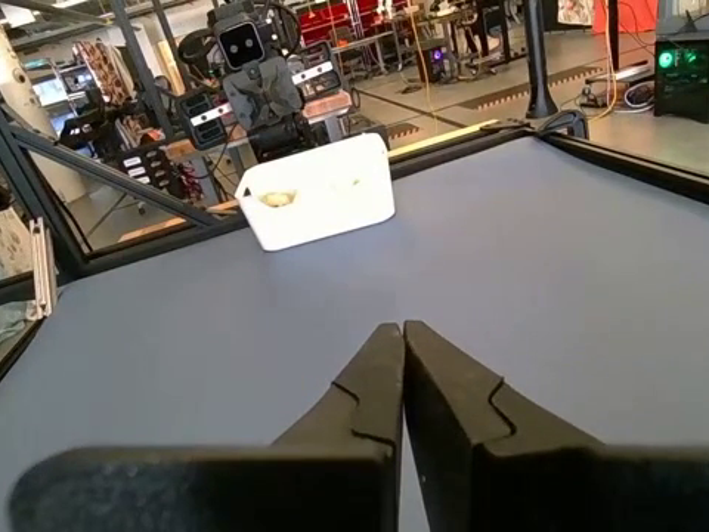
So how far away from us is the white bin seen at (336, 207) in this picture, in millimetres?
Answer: 594 millimetres
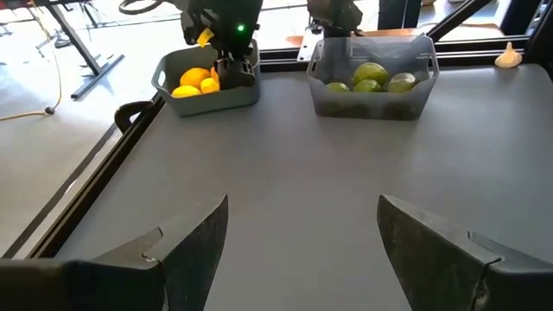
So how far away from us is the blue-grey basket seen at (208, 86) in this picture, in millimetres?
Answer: 534 millimetres
